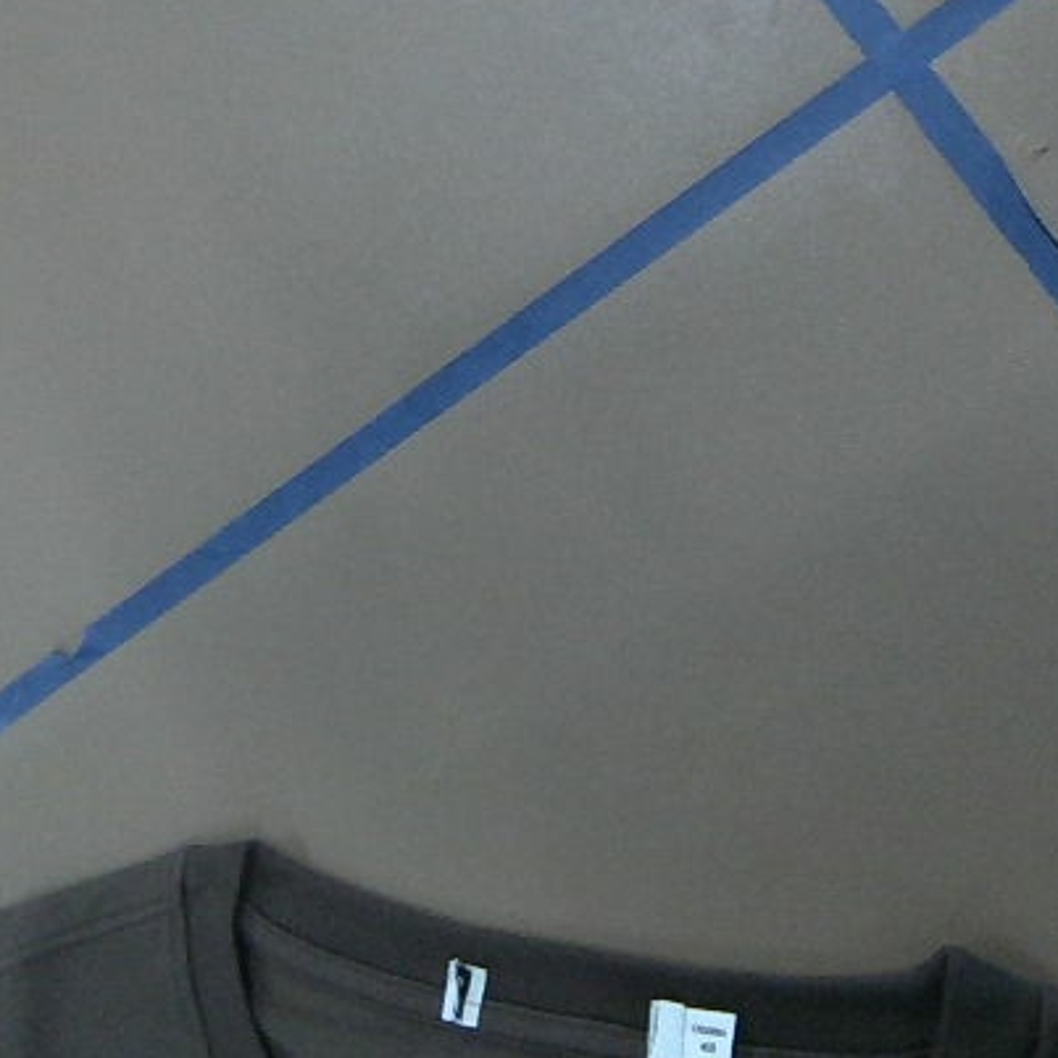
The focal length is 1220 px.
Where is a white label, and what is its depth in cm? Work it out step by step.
Pixel: (685, 1038)
Endpoints: (647, 1031), (733, 1043)
Span in the image = √((733 − 647)² + (1043 − 1031)²) = 87 px
Real span ≈ 1.9 cm
Depth = focal length × real span / span in the image = 1220 × 1.9 / 87 = 26.6 cm
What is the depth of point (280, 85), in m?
0.340
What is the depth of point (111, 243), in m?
0.349
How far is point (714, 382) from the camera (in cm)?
28.7
